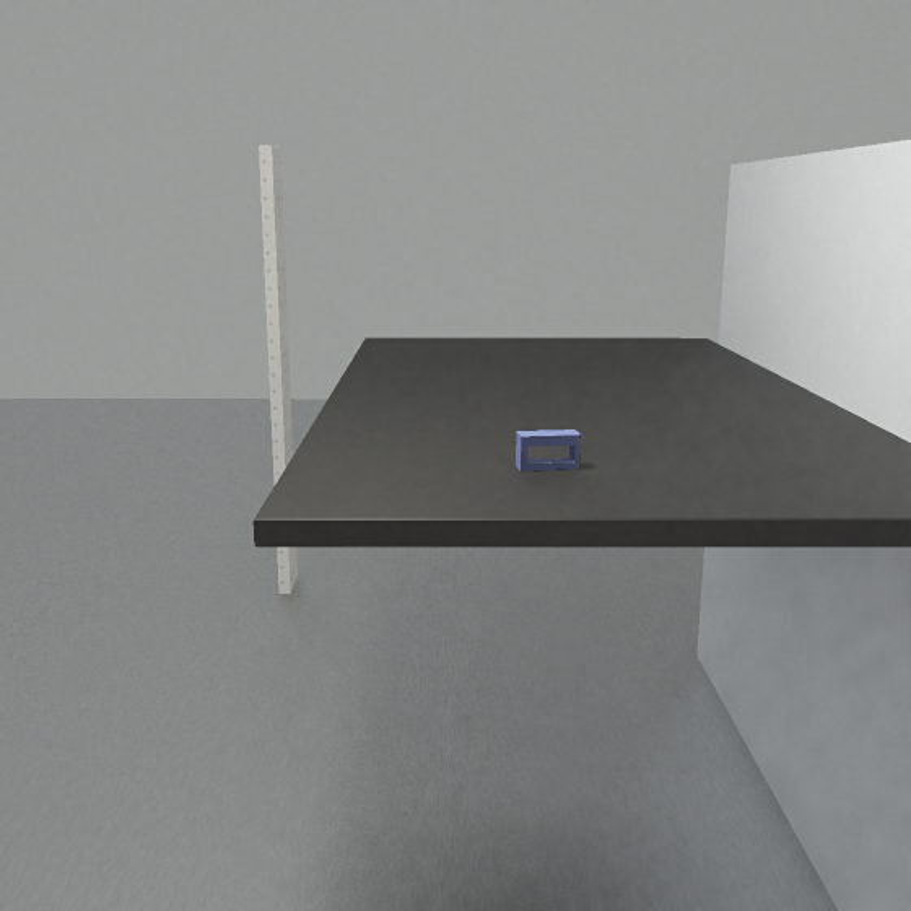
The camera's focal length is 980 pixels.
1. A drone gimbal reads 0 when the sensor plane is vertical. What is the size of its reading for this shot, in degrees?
approximately 14 degrees
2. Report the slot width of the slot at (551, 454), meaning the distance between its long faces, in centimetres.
approximately 2.0 cm
